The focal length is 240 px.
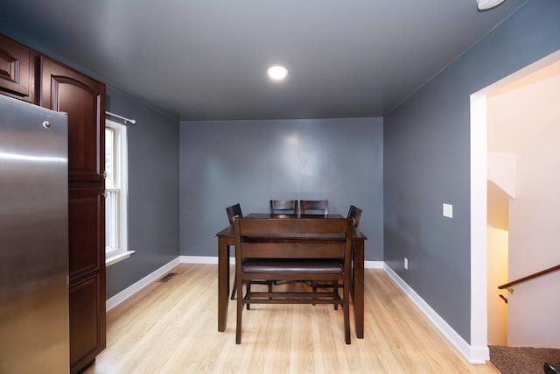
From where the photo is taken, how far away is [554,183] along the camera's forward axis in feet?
7.47

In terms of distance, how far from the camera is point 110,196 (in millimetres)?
2629

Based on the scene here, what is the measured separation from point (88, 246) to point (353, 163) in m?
3.35

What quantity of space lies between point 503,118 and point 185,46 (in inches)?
113

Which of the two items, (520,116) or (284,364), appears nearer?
(284,364)

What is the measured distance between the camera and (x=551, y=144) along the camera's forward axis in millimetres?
2252

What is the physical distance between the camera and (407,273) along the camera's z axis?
9.15ft

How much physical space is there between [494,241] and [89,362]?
4861mm

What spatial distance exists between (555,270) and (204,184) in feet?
14.2

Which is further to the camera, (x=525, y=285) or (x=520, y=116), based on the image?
(x=525, y=285)

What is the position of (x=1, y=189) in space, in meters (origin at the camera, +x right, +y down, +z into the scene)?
(-1.22, 0.01, 1.03)

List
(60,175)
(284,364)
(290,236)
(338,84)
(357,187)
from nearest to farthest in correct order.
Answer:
(60,175) → (284,364) → (290,236) → (338,84) → (357,187)

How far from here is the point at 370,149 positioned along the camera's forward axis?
3.71 meters

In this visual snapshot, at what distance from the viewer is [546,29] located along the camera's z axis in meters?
1.22

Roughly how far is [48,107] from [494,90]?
2.87 metres

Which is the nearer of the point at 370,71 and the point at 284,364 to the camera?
the point at 284,364

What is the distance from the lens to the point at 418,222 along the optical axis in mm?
2525

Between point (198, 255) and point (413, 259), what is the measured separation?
3.12m

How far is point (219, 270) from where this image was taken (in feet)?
6.59

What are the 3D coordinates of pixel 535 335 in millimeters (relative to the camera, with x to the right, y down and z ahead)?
(2751, 1589, 2535)

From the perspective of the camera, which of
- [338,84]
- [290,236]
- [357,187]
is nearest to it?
[290,236]

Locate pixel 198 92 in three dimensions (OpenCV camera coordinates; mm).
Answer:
(-923, -1067, 2662)

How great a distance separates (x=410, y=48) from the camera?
1774mm
